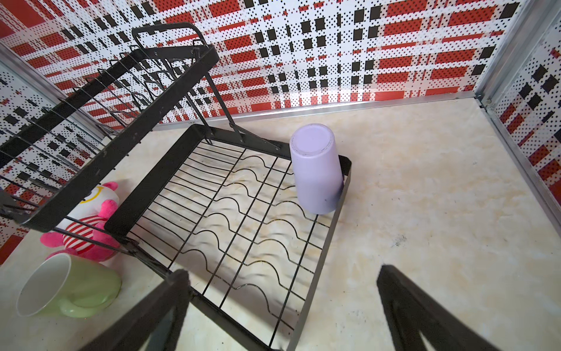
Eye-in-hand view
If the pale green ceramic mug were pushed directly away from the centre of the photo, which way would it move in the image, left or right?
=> Left
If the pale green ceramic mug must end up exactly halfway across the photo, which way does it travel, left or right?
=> Right
